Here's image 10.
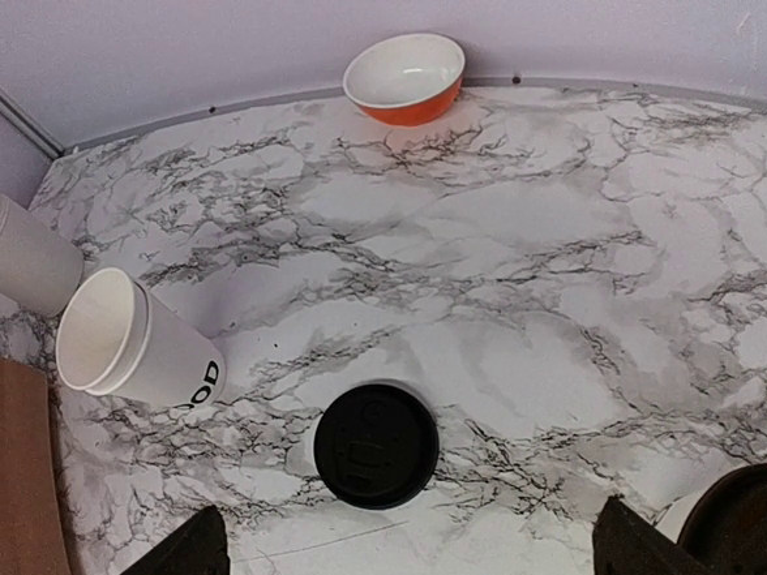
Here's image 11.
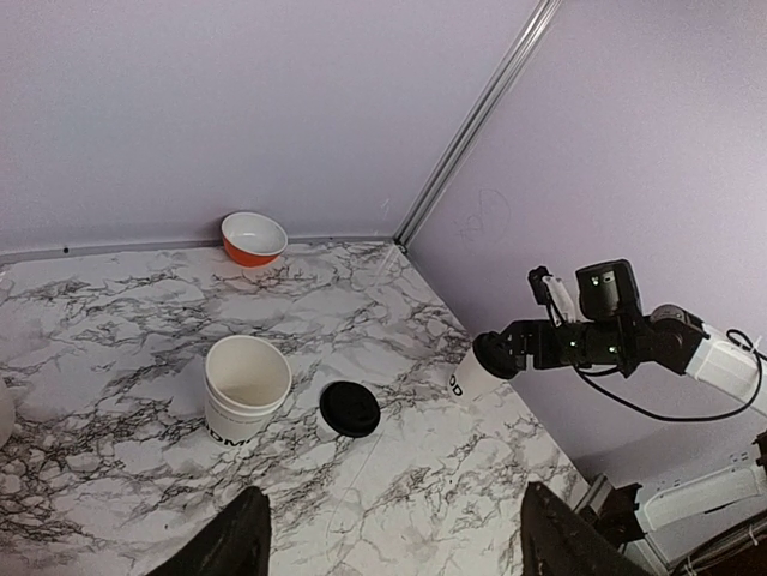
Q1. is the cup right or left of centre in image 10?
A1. left

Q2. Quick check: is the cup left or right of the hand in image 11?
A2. left

